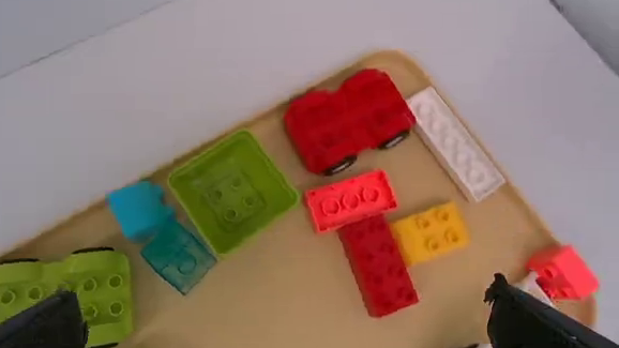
- Can you tell whether the green box at x=231, y=192 is broader than 0.04 meters? (Y/N)
- Y
- Can you tell whether the yellow brick at x=427, y=235 is broader than 0.01 meters? (Y/N)
- Y
- Give me the range from the camera to the yellow brick at x=427, y=235. Use meters.
- About 0.299 meters
